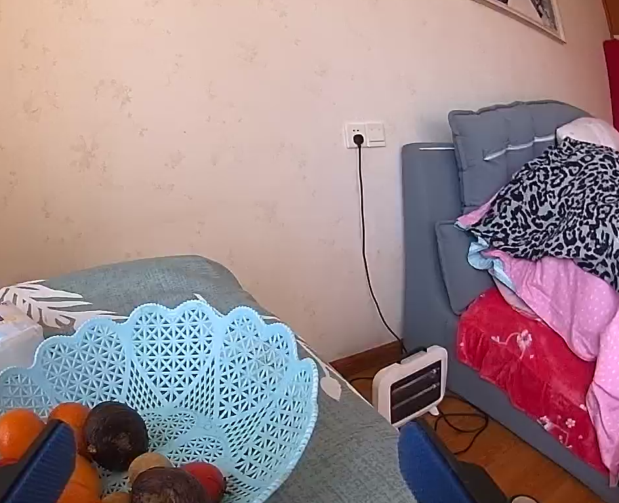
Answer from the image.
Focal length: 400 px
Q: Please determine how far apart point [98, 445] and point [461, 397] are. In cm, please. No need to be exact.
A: 141 cm
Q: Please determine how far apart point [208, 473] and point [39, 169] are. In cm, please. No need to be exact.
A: 108 cm
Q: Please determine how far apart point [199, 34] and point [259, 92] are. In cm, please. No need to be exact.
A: 26 cm
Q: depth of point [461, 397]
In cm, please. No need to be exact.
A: 135 cm
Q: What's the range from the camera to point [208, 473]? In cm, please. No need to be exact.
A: 17 cm
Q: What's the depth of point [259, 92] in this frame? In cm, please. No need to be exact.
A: 120 cm
